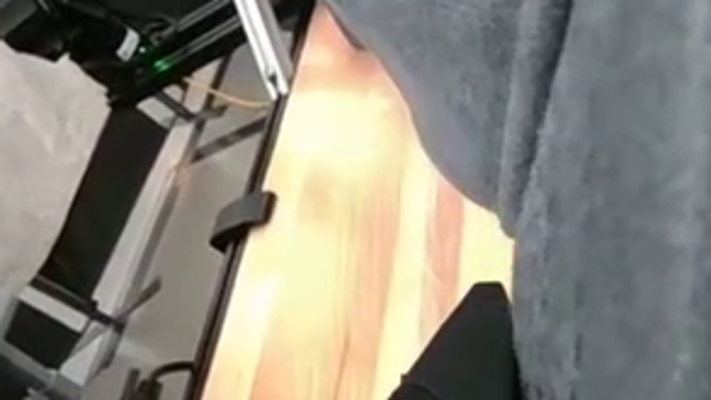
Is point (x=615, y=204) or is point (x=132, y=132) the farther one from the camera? point (x=132, y=132)
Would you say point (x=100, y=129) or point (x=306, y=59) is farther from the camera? point (x=100, y=129)
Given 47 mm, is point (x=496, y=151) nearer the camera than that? No
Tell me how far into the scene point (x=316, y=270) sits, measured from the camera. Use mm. 483
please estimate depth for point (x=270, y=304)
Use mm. 495
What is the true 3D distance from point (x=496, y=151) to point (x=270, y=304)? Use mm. 415
